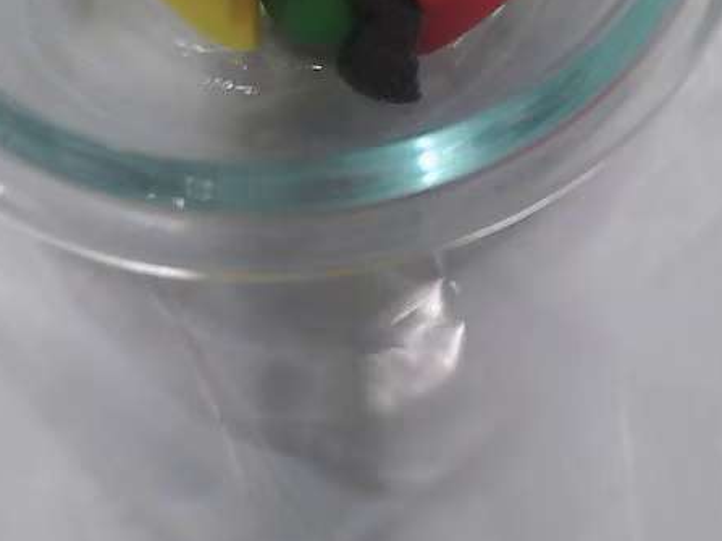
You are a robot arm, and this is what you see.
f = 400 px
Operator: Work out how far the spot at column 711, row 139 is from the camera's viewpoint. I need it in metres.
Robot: 0.131 m
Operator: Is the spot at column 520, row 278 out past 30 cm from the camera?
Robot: no
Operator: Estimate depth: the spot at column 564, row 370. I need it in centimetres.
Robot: 12.9 cm
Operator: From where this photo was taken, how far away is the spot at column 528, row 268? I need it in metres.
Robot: 0.128 m
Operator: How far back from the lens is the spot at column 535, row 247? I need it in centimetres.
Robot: 12.8 cm
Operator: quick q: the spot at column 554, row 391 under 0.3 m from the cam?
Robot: yes
